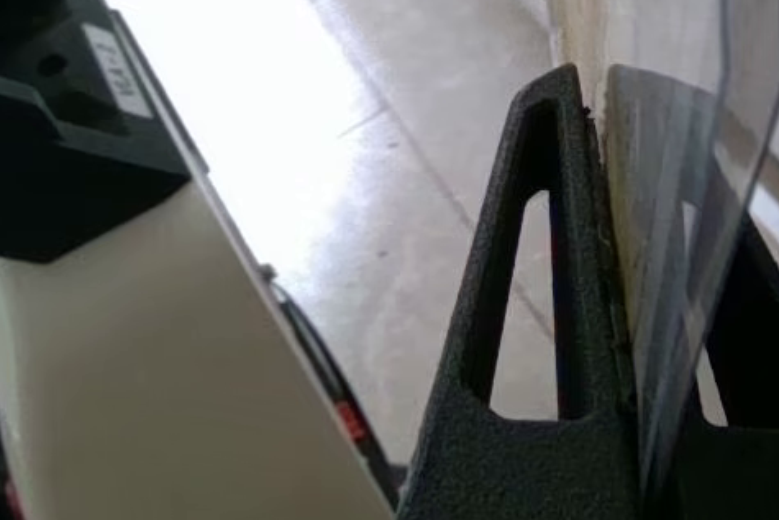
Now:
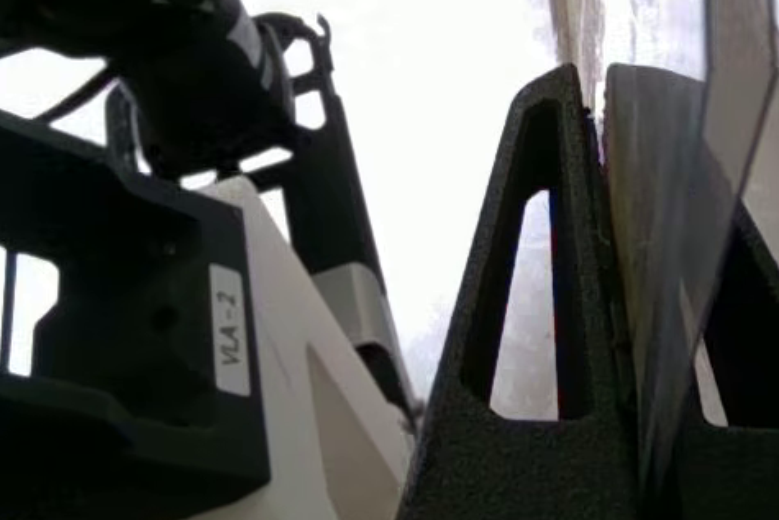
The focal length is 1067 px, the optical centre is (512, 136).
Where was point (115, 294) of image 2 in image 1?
out of view
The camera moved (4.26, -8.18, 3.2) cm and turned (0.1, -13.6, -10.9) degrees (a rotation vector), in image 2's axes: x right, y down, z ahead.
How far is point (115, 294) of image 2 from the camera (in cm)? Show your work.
Match in image 1: out of view, so can't triangulate
Depth ≈ 28.9 cm
